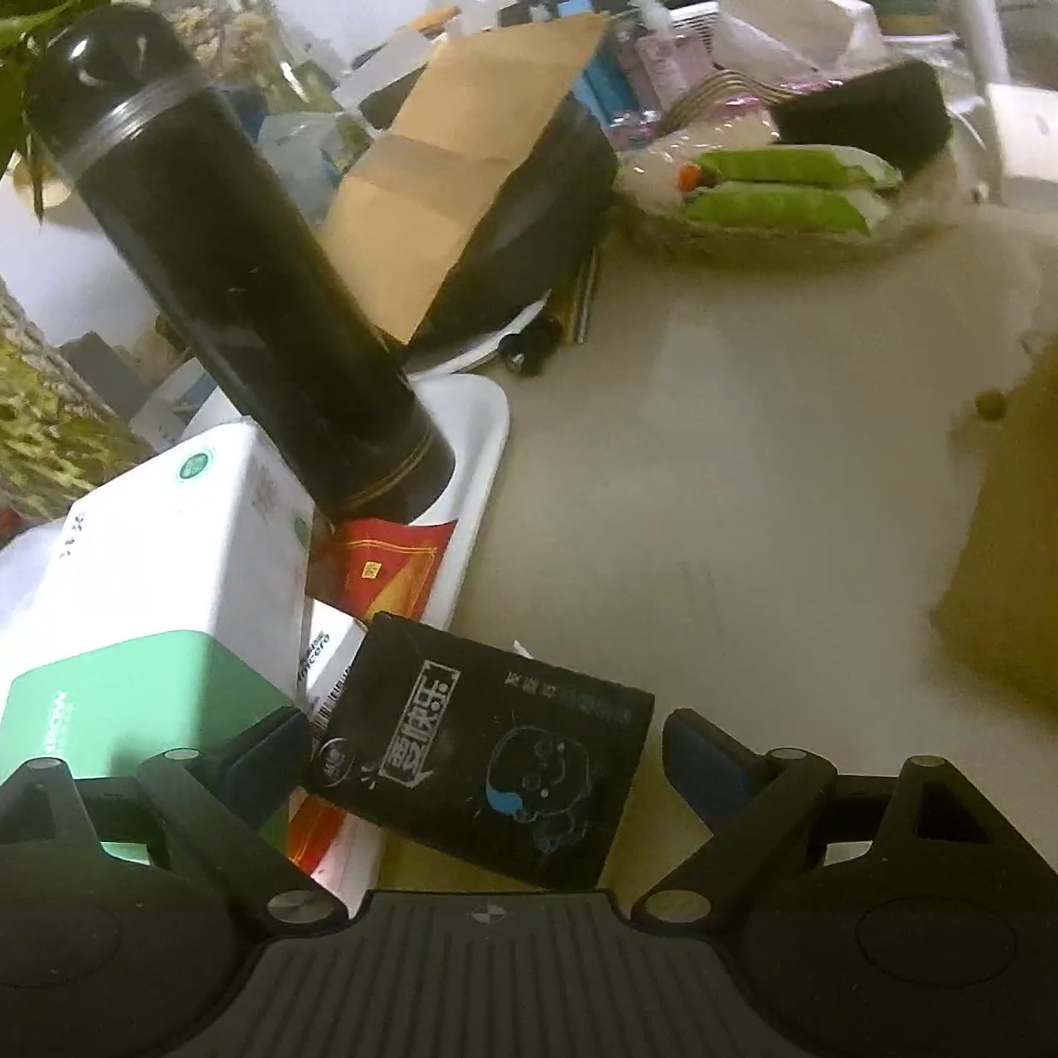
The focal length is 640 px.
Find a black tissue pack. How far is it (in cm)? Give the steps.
Pixel: (494, 755)
Edge pixels: (442, 852), (507, 650)
Span in the image = sqrt((507 - 442)^2 + (852 - 650)^2) = 212 px
Actual span: about 5.1 cm
Distance = focal length * actual span / span in the image = 640 * 5.1 / 212 = 15.4 cm
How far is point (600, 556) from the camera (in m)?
0.21
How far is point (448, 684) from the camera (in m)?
0.15
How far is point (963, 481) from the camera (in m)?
0.16
